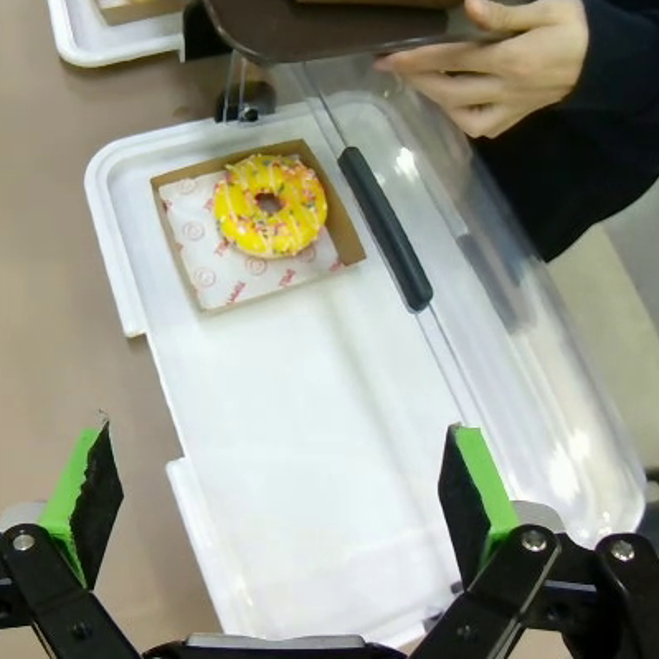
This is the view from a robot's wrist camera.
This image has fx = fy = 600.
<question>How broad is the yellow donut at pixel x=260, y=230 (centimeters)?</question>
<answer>9.3 centimeters</answer>
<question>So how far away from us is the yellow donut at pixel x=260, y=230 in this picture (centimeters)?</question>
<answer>48.0 centimeters</answer>
